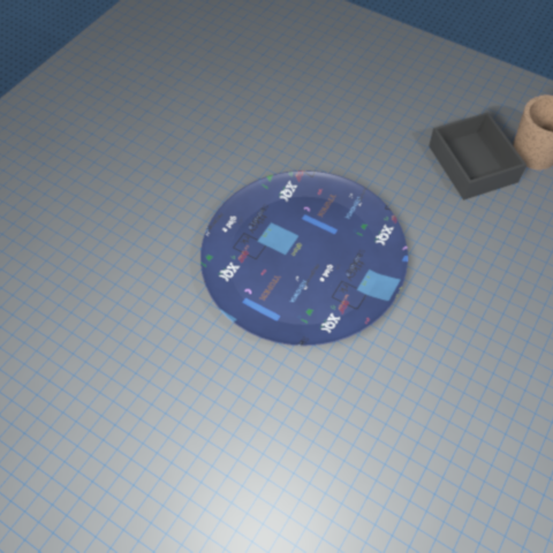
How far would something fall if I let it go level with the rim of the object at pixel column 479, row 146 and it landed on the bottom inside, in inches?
1.0
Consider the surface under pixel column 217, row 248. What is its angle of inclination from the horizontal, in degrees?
21
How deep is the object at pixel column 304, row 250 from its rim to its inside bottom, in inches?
0.4
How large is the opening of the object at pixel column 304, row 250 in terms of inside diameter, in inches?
7.8
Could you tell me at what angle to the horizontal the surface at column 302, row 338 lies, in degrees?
25
